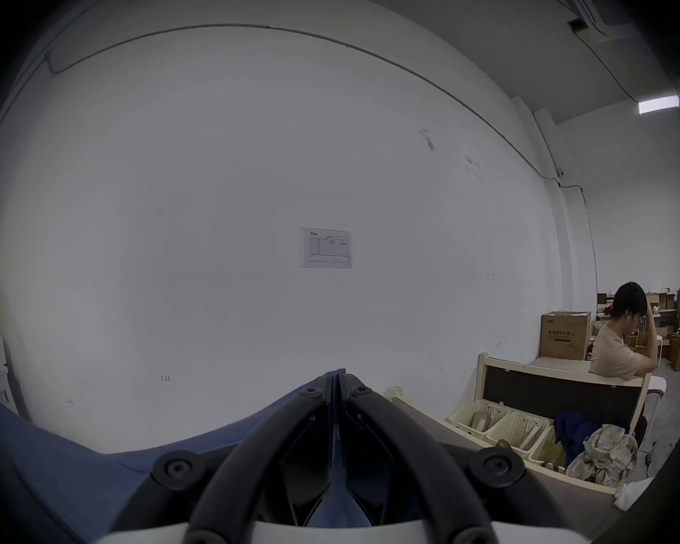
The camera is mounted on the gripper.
- Tell me the distance from the camera to pixel (278, 435). Give it in mm. Tell me briefly.
- Pixel (278, 435) sits 55 mm from the camera.
- Quick one: how much further out is pixel (467, 345) than pixel (355, 143)? Give it in mm. Use a full sentence.
- Behind pixel (355, 143), at a greater camera distance, sits pixel (467, 345), by 177 mm.
- From the camera, how far is pixel (306, 131)? Give it in mm. Tell me briefly.
- The range from the camera to pixel (306, 131) is 935 mm.
